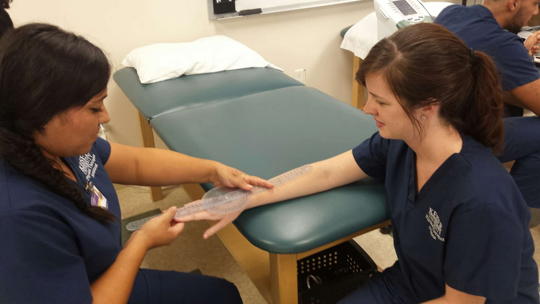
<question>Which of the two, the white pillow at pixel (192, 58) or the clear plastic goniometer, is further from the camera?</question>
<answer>The white pillow.</answer>
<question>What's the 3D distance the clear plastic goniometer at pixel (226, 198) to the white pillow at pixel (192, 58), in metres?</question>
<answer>0.93 m.</answer>
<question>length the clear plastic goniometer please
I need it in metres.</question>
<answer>0.46 m.</answer>
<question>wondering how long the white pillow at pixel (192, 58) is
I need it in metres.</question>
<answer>0.61 m.</answer>
